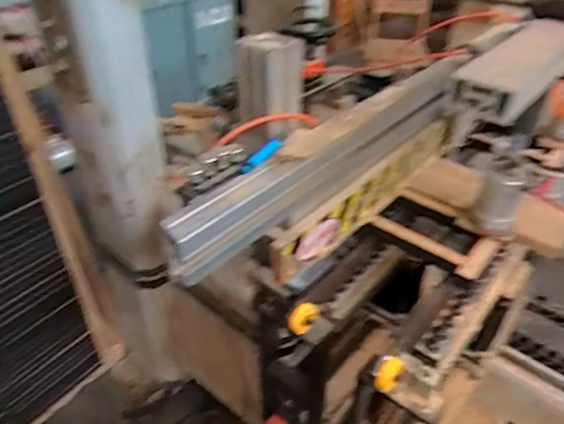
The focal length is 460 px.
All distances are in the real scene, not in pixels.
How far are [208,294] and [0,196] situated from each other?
83.6 cm

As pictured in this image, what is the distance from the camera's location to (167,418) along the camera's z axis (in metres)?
1.774

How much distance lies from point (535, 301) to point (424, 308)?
60.2cm

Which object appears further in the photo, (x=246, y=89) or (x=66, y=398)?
(x=66, y=398)

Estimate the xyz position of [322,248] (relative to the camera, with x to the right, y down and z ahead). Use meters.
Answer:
(0.068, 0.061, 0.774)

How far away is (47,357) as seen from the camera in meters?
0.920

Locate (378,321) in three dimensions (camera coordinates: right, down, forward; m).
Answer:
(0.269, 0.305, 1.278)

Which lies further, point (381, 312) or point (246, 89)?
point (381, 312)

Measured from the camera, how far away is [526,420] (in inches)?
60.48

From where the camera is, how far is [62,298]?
0.883m

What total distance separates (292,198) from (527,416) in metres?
1.397

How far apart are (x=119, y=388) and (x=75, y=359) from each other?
101.0 cm

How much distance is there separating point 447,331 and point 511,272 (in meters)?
0.269

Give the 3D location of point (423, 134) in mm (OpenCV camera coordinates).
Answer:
(302, -165, 978)

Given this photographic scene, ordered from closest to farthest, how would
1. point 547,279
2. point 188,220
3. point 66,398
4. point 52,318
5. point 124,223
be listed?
point 188,220 < point 52,318 < point 66,398 < point 124,223 < point 547,279

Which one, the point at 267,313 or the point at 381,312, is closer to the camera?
the point at 267,313

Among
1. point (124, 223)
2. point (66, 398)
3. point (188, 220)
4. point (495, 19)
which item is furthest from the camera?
point (124, 223)

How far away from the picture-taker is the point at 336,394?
3.676ft

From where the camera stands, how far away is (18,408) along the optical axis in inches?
35.91

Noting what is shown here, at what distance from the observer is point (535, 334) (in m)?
1.944

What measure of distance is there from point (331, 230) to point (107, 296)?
4.050ft

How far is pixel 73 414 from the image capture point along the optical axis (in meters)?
1.805

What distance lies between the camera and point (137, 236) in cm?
135.1
